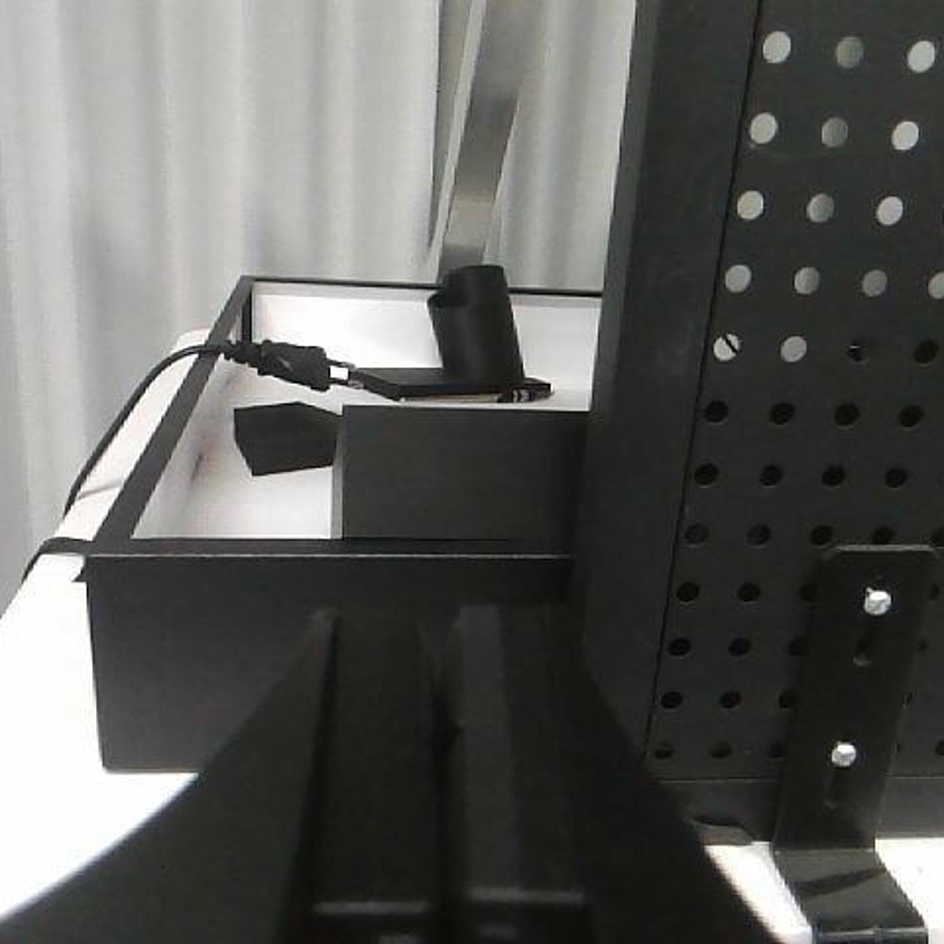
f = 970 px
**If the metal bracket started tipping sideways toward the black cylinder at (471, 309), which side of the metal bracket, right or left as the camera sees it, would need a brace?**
left

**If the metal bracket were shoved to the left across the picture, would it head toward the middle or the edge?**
the middle

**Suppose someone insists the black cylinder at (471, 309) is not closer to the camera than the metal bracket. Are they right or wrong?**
right

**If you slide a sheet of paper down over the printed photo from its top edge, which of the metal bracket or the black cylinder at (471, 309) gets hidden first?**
the black cylinder

